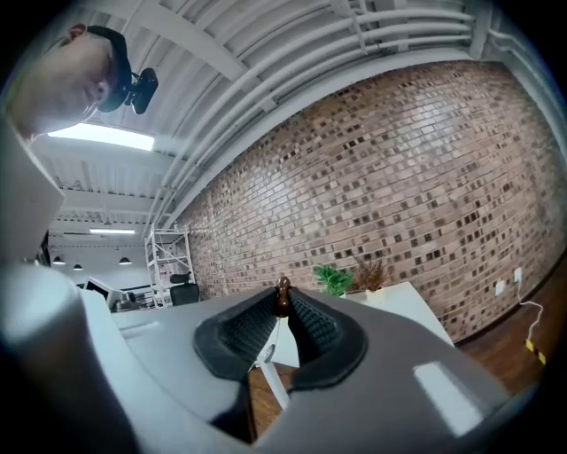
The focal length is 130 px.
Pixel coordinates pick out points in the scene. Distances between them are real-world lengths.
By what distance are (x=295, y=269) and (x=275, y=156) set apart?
101.8 centimetres

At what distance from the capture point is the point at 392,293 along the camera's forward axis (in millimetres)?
592

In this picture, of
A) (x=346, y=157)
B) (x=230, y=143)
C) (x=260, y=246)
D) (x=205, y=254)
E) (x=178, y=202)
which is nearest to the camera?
(x=346, y=157)

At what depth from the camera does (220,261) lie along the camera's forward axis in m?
1.563

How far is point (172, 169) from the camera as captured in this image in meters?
1.495

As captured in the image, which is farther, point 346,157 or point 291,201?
point 291,201

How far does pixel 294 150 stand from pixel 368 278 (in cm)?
109.9

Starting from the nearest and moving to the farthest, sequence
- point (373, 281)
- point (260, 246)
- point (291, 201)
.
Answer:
point (373, 281), point (291, 201), point (260, 246)

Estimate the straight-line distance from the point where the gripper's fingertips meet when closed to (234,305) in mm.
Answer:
50

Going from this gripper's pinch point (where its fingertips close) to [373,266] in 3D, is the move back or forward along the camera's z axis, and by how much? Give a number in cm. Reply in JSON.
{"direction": "forward", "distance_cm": 62.8}

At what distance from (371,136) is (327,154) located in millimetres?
356

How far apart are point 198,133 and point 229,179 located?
64.0 centimetres

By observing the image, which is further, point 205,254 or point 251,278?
point 205,254

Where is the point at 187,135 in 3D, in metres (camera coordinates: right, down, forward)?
(-1.374, -1.255, 1.469)

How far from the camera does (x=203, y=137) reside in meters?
1.485

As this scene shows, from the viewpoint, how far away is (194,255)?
1.978 m

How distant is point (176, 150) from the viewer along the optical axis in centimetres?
162.4

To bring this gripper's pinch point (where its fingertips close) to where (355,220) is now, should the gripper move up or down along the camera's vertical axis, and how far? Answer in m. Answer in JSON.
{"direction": "up", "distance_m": 0.071}

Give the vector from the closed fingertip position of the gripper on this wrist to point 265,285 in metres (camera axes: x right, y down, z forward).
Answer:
(-0.164, 0.528, 1.078)

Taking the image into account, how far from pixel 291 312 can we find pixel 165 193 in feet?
10.913

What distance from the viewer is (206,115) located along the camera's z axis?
1003 millimetres

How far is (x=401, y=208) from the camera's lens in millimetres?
674

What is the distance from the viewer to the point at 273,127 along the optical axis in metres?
1.217

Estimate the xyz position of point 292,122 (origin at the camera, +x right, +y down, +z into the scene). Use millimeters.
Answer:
(87, -956, 1105)

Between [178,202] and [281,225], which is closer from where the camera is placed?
[281,225]

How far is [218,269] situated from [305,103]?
2117mm

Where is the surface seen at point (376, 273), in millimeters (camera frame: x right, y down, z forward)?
(461, 252, 569)
